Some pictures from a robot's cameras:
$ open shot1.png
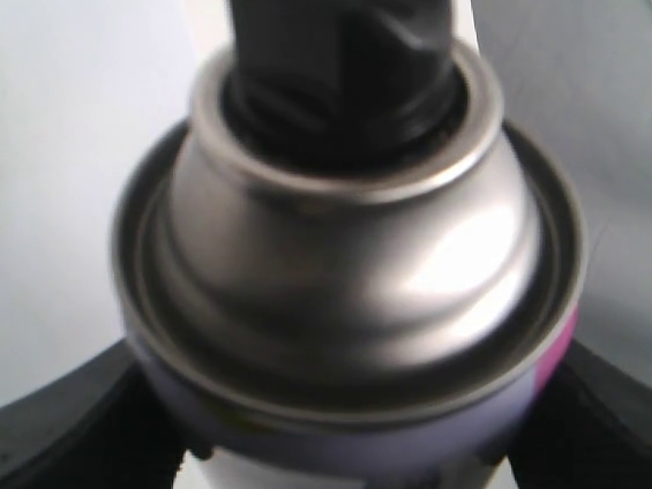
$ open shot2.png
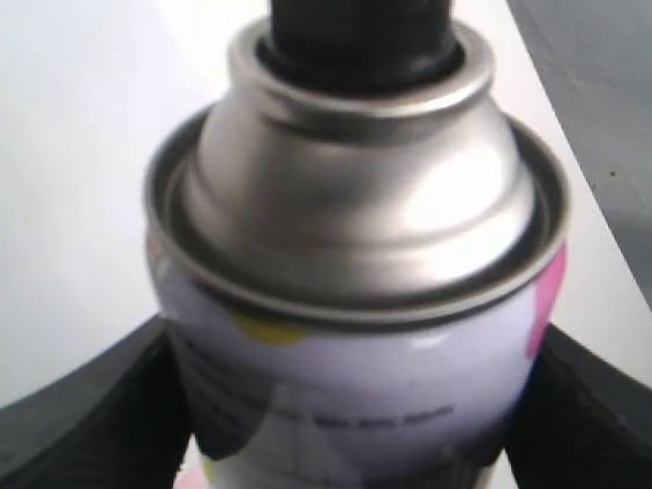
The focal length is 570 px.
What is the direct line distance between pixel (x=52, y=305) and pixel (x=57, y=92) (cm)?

8.3

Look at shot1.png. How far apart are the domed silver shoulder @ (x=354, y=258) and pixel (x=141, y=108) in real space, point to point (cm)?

18.0

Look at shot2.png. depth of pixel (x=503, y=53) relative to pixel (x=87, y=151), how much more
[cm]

20.6

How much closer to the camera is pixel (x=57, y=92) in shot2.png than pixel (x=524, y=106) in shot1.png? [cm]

53.8

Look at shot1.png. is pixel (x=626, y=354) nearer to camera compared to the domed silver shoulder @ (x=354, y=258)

No.

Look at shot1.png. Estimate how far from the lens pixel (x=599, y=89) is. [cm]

69.4

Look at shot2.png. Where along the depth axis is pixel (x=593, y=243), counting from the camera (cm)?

49.8

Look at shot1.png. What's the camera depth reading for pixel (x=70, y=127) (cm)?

20.3

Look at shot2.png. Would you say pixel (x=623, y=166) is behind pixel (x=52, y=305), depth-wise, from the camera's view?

Yes.

